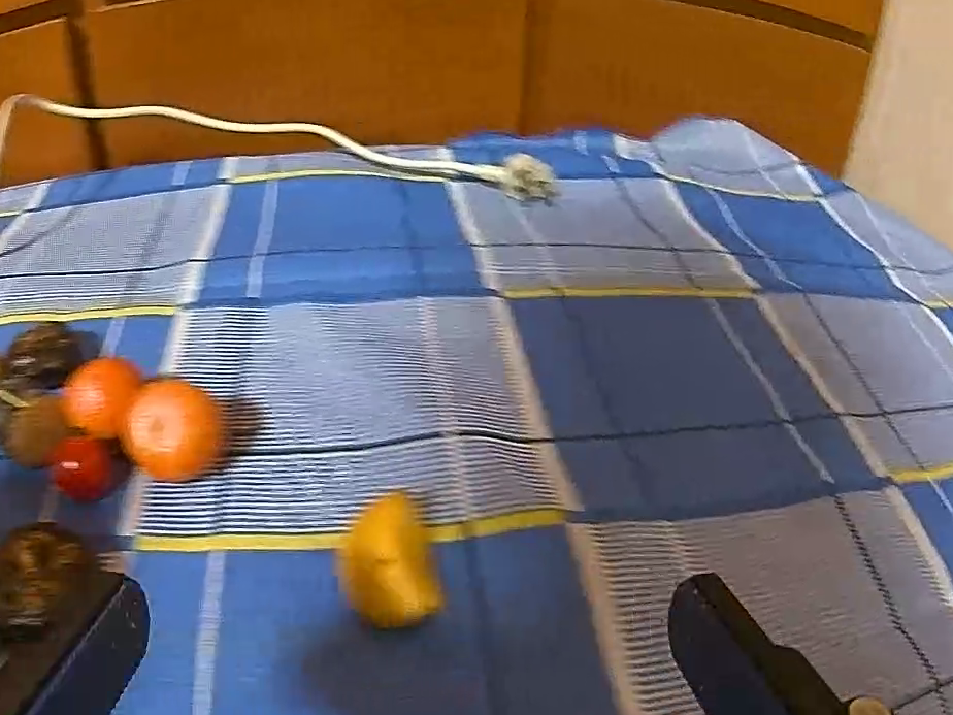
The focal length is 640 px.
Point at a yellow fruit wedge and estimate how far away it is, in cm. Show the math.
Location: (383, 559)
Edge pixels: (368, 505), (402, 626)
Size in the image = √((402 - 368)² + (626 - 505)²) = 126 px
Real size ≈ 4.2 cm
Distance = focal length · real size / size in the image = 640 · 4.2 / 126 = 21.3 cm
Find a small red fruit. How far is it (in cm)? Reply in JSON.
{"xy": [86, 470], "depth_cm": 23.3}
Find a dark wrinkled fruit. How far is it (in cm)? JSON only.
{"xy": [34, 569], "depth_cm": 18.6}
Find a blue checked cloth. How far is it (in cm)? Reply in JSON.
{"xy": [710, 359], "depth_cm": 31.4}
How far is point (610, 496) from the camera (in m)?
0.246
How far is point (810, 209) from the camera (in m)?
0.462
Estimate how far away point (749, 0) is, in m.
0.450
